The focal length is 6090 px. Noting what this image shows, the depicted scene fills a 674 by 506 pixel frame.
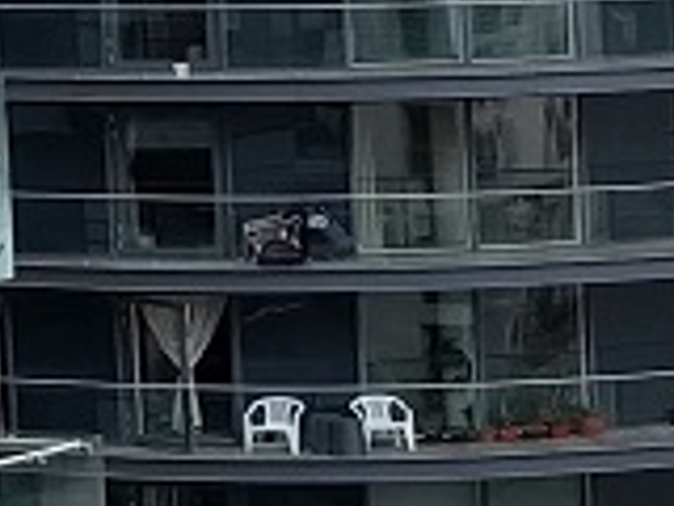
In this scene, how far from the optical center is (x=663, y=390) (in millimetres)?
57817

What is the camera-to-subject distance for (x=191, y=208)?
56.5 metres

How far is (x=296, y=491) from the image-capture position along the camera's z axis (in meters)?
57.0

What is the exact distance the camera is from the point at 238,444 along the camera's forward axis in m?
56.8

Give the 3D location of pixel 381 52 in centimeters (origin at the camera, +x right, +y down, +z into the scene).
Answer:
(41, -184, 5603)

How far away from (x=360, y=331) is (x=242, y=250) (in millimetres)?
1400

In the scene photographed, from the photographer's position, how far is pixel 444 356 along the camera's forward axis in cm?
5699

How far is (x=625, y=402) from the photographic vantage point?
57.7 metres

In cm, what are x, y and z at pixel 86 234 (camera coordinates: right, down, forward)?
(-234, -18, 5680)

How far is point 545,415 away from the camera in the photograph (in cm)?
5704

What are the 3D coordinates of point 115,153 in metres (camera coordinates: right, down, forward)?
(-2.06, -0.92, 56.62)

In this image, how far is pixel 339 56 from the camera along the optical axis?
55.9m

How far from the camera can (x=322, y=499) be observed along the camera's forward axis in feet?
187
